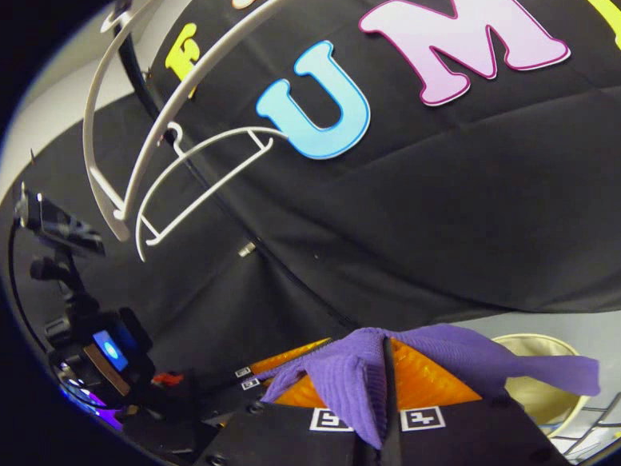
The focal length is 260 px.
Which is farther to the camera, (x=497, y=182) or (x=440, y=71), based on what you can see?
(x=497, y=182)

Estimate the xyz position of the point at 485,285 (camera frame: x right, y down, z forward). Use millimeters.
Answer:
(535, 198, 648)

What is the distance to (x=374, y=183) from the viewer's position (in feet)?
1.975

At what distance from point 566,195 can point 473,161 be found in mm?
235

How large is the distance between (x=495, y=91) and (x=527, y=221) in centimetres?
34.5

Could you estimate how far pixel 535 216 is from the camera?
409 mm

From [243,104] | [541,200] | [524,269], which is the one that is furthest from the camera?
[243,104]

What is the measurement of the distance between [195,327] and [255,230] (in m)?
0.672

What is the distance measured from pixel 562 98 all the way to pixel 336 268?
963mm

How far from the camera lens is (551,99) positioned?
23.6 cm

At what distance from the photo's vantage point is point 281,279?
42.65 inches

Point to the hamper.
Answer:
(539, 398)

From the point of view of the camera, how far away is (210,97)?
69.8cm

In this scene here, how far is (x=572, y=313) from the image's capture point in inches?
20.82

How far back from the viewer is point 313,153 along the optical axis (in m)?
0.633

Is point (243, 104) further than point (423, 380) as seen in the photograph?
Yes

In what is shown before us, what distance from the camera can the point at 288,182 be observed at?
762mm

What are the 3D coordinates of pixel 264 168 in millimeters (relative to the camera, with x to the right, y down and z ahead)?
(-153, -226, 777)
